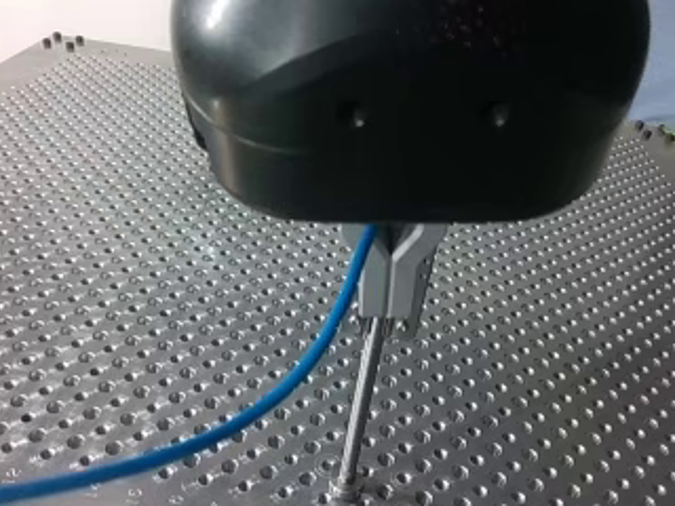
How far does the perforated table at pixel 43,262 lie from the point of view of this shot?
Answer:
44.9 cm
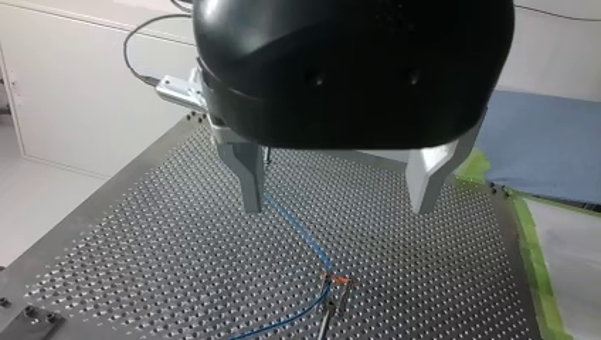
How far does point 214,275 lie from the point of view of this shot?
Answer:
66.2 cm
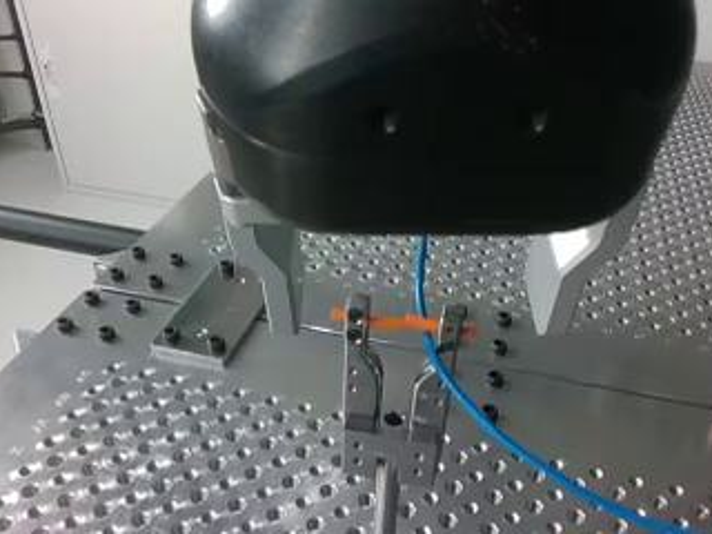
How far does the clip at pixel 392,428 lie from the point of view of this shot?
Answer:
20.7 cm
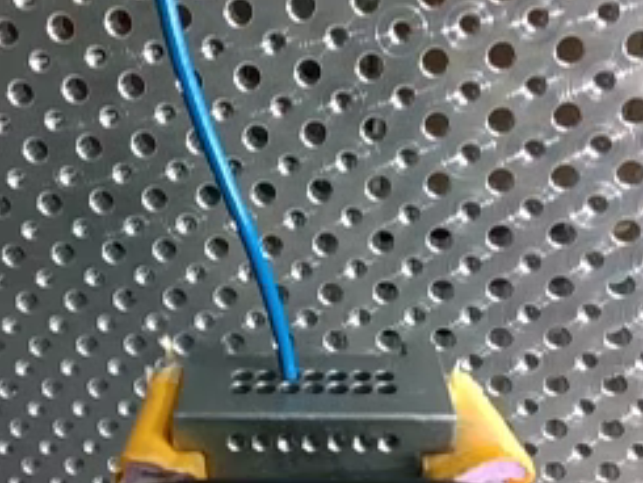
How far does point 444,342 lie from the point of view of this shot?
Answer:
29.4 cm
